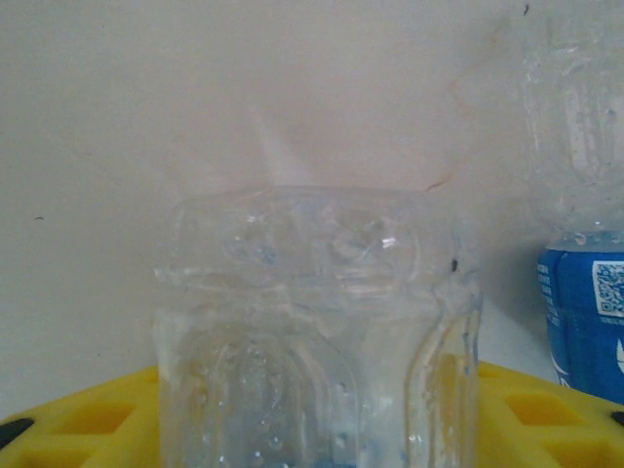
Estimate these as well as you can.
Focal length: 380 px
**How far does the camera sit from the surface at (570,17), in cm? Just the number.**
12.1

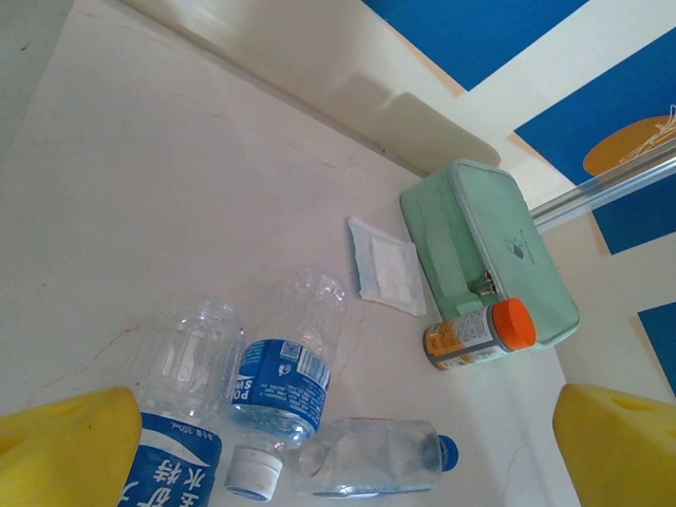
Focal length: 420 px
**How far does the camera sit from the surface at (22,432), in cm? Just the number.**
7.1

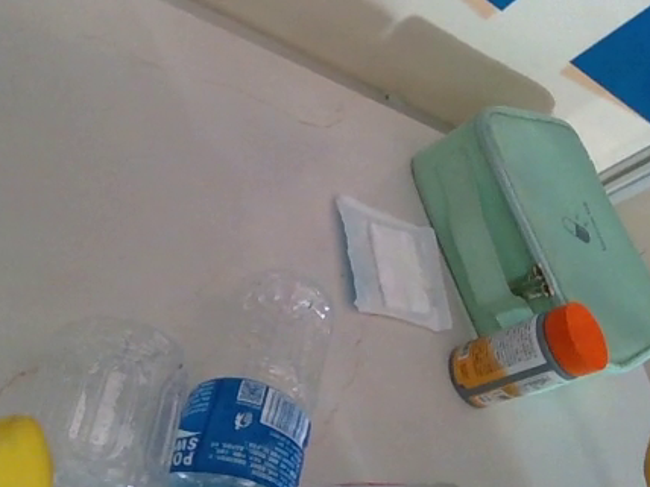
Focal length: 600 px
**How far does the camera sit from the surface at (299,65), in cm? Just the number.**
52.9

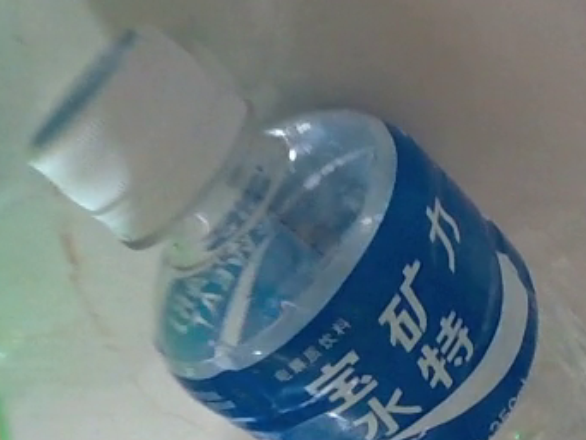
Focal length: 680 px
**How far does the camera sit from the surface at (412,303), in cm? Just the number.**
10.5

